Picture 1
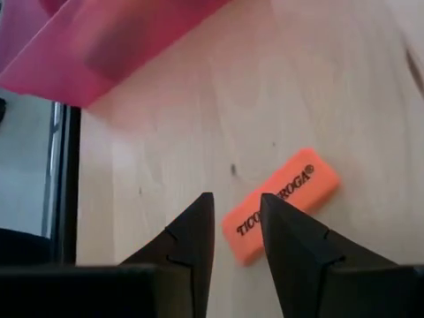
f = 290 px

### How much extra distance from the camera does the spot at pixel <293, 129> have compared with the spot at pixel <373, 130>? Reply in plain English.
2.0 cm farther.

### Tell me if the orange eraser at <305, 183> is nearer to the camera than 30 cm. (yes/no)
Yes.

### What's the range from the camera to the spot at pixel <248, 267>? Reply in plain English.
It's about 13.0 cm away.

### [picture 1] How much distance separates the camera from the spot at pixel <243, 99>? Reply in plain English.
The spot at pixel <243, 99> sits about 15.7 cm away.

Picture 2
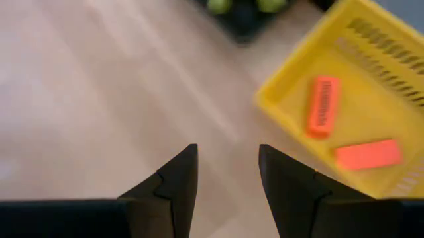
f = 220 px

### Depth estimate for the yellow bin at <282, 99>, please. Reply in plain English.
It's roughly 21.2 cm from the lens.

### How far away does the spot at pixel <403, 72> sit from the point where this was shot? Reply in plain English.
Somewhere near 18.2 cm.

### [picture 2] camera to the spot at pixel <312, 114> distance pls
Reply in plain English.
Around 19.9 cm.

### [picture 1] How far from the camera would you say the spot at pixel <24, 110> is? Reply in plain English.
Somewhere near 260.5 cm.

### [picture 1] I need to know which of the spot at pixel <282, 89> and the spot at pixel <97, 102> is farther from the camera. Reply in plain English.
The spot at pixel <97, 102> lies farther out.

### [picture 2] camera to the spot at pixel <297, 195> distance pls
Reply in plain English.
Looks like 7.0 cm.

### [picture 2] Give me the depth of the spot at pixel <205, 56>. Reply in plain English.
Estimated at 22.8 cm.

